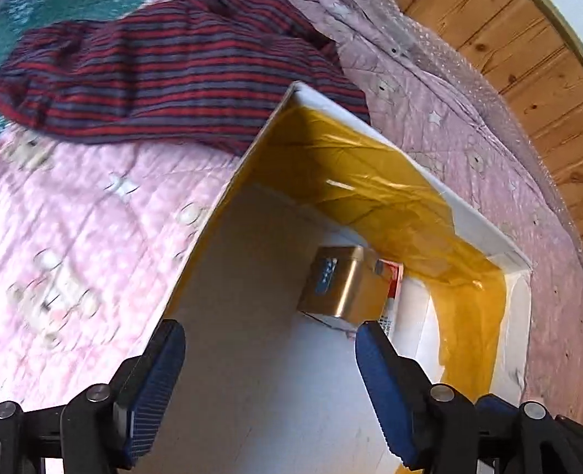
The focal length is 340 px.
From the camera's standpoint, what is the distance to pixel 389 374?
0.296 feet

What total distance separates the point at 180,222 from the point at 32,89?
0.175m

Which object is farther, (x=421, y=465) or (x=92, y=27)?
(x=92, y=27)

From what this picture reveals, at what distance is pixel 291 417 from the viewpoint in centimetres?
22.9

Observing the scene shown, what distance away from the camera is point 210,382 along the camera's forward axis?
214 millimetres

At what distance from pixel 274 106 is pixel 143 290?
0.162 metres

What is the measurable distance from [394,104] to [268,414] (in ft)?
1.187

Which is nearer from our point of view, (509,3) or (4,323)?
(4,323)

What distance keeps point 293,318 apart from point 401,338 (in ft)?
0.352

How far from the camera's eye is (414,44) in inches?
15.11

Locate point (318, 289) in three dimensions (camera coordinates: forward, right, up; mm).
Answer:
(244, 20, -38)

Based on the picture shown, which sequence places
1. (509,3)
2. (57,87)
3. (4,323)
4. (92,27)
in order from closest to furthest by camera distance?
(4,323)
(57,87)
(92,27)
(509,3)

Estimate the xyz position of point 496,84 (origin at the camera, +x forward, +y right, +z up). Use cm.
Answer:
(39.9, 30.7, 22.3)

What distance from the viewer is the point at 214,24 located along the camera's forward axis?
22.0 cm

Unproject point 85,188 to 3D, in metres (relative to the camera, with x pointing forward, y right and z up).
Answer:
(0.215, -0.151, 0.036)

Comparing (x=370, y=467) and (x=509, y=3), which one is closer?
(x=370, y=467)

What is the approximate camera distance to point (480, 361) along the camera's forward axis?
222mm

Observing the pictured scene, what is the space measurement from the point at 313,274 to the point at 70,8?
1.220 ft

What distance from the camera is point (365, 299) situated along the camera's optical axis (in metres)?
0.229

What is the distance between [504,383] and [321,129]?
0.690ft

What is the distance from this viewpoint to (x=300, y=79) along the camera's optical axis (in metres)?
0.244

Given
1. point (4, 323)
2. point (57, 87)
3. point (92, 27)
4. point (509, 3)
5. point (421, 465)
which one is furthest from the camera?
point (509, 3)

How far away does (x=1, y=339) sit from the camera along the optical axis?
0.161 m
